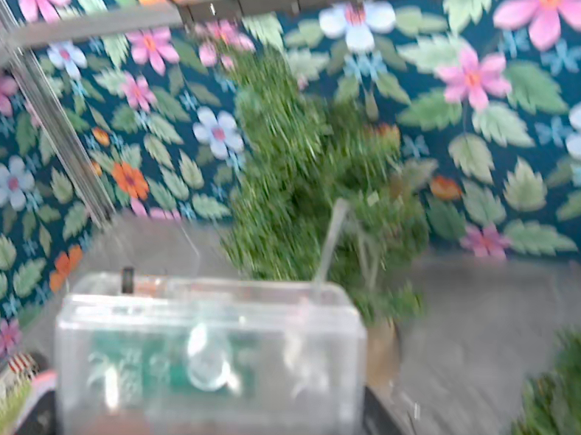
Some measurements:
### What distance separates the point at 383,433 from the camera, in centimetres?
Its depth is about 9 centimetres.

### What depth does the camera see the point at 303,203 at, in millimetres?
Roughly 465 millimetres from the viewpoint.

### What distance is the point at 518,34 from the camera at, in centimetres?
I'd say 55 centimetres.

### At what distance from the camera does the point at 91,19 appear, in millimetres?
Roughly 677 millimetres from the viewpoint.

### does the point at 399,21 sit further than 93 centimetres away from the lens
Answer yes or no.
no

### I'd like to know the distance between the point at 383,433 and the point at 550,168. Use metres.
They're about 0.64 metres apart.

